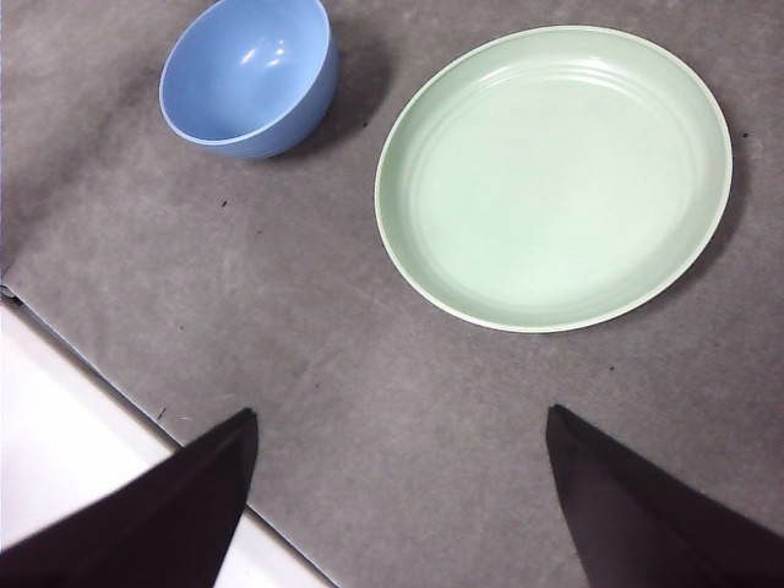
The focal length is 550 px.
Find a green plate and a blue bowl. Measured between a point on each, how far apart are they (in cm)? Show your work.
Green plate: at (554, 174), depth ≈ 34.5 cm
Blue bowl: at (249, 79), depth ≈ 44.6 cm
Gap in the image plane ≈ 23.8 cm
Depth gap = 44.6 − 34.5 = 10.1 cm
Total distance = √(gap in the image plane² + depth gap²) = √(23.8² + 10.1²) = 25.9 cm
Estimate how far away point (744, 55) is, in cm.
33.4
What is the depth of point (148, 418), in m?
0.380
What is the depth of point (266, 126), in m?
0.359
